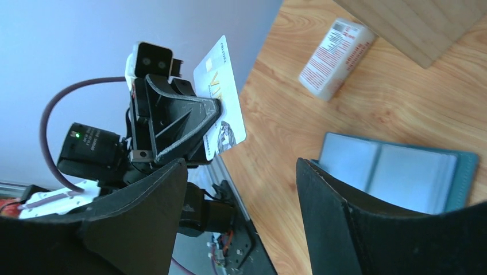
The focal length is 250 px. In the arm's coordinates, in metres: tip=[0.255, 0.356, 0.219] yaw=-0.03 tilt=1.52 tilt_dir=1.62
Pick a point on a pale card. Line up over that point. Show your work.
Pale card: at (215, 86)
Going straight down, the gripper lands at: (412, 217)
Gap right in the picture: about -0.012 m
Gap up in the picture: about 0.074 m
Picture right, in the arm's axes = (cos(yaw), sin(yaw)) = (cos(-0.03), sin(-0.03)) = (1.000, -0.030)
Picture up, in the arm's axes = (-sin(yaw), cos(yaw)) = (0.030, 1.000)
Move = gap right * picture right + gap up * picture up = -0.012 * (1.000, -0.030) + 0.074 * (0.030, 1.000) = (-0.010, 0.074) m
New position = tip + move = (0.255, 0.356) + (-0.010, 0.074) = (0.245, 0.430) m
Distance to move = sqrt((-0.010)^2 + 0.074^2) = 0.075 m
Already lined up (within 0.02 m)? 0.075 >= 0.02, so no
